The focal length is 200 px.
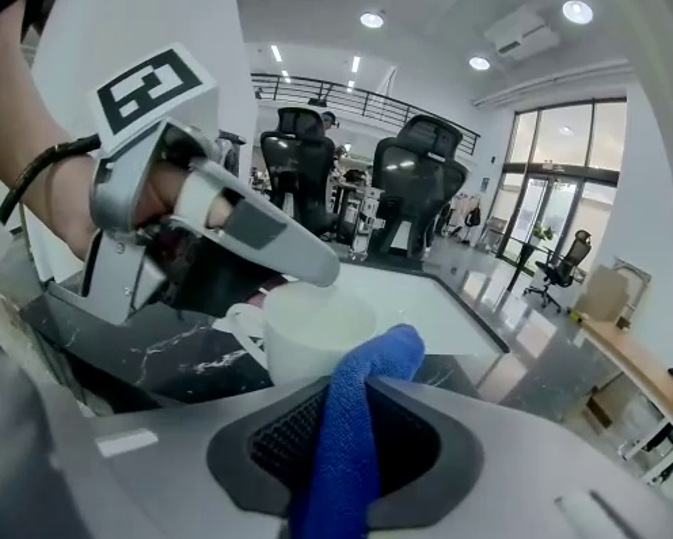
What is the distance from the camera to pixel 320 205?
133.0 cm

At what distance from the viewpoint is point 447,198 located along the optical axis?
96.7cm

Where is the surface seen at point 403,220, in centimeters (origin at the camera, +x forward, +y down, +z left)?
(102.8, -26.0, -35.0)

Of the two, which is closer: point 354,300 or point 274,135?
point 354,300

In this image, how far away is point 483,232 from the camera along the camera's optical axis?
485.4 cm

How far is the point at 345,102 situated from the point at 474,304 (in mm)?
5845

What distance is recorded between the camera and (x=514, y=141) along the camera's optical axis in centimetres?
375.3

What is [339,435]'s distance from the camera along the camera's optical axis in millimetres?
82

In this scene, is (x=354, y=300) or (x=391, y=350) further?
(x=354, y=300)

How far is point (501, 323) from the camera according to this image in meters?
0.34

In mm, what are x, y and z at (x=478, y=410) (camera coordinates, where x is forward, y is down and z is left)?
(58, 54, -54)

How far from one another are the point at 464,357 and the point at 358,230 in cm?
37.8

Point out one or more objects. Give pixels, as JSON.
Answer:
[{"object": "cloth", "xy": [341, 469]}, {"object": "mug", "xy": [311, 330]}]

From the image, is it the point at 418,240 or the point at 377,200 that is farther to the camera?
the point at 418,240

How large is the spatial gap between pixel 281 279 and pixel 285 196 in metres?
1.28

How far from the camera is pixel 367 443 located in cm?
8.0

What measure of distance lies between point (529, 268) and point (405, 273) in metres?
4.78

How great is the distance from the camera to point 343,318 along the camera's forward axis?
0.424ft
